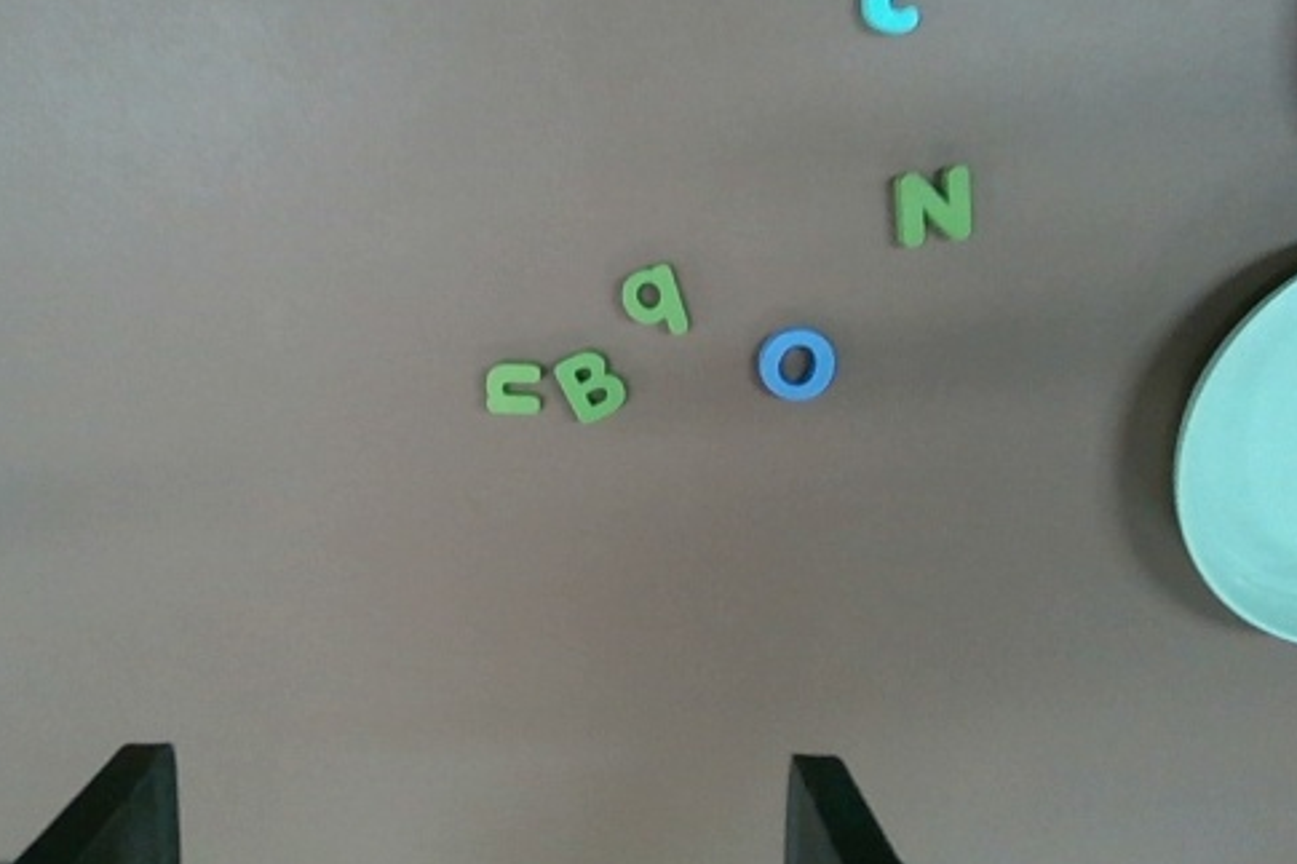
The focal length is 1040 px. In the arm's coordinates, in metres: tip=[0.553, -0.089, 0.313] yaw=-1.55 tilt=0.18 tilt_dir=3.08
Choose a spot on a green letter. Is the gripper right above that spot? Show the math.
Green letter: at (597, 394)
Where the gripper would land: (534, 369)
Offset right in the picture ≈ 0.028 m
Offset up in the picture ≈ -0.014 m
Picture right, in the arm's axes = (cos(yaw), sin(yaw)) = (cos(-1.55), sin(-1.55)) = (0.021, -1.000)
Picture up, in the arm's axes = (-sin(yaw), cos(yaw)) = (1.000, 0.021)
Move = offset right × picture right + offset up × picture up = 0.028 × (0.021, -1.000) + (-0.014) × (1.000, 0.021) = (-0.013, -0.028) m
Target = tip + move = (0.553, -0.089) + (-0.013, -0.028) = (0.540, -0.117) m
Distance to move = √((-0.013)² + (-0.028)²) = 0.031 m
Lined up (within 0.02 m)? 0.031 ≥ 0.02, so no
